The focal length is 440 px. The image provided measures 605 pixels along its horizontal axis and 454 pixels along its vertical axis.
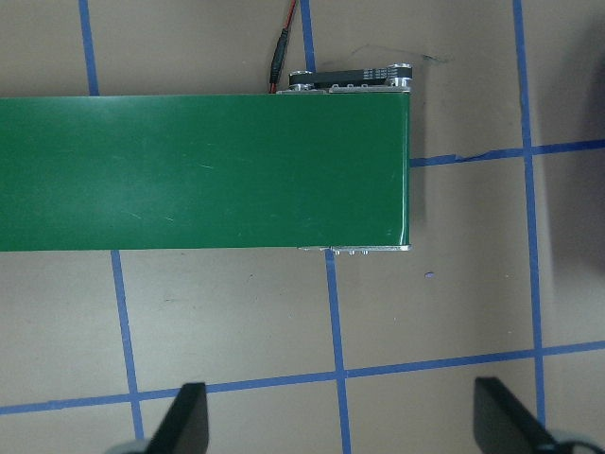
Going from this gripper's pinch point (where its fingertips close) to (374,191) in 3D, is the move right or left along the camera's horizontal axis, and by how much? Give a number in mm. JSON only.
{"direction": "right", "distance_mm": 56}

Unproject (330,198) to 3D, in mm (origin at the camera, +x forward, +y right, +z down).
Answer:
(436, 22, -26)

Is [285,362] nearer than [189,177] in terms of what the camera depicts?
No

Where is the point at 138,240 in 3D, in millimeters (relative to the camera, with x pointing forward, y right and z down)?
(439, -171, 17)

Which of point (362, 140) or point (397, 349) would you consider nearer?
point (362, 140)

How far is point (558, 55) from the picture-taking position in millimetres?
497

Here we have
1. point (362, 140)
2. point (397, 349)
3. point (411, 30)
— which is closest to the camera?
point (362, 140)

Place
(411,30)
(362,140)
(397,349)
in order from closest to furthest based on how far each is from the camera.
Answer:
1. (362,140)
2. (411,30)
3. (397,349)

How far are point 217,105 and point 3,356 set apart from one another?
39.3 cm

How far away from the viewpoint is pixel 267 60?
490 millimetres

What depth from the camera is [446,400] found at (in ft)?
1.741

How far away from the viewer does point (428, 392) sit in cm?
52.9

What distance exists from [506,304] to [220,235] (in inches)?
13.61

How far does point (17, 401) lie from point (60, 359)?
7.4 centimetres

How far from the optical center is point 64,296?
0.507 m

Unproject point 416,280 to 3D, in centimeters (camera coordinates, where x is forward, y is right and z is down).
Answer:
(51.6, 12.8, 6.7)

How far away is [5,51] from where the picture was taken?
481mm

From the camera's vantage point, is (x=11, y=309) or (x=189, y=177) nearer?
(x=189, y=177)

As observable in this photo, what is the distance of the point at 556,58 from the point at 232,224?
0.412 meters

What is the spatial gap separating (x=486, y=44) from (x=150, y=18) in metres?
0.377

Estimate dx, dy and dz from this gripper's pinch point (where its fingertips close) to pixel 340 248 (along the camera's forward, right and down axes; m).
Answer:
(0.290, 0.023, -0.035)

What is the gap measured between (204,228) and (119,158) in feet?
0.356

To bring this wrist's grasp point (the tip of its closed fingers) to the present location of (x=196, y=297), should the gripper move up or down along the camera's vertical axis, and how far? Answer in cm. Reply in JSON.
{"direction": "down", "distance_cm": 2.6}

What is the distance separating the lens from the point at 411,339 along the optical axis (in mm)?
523

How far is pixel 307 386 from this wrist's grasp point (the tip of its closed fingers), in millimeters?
389

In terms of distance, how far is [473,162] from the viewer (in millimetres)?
506

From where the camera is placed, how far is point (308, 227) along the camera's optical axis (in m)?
0.438
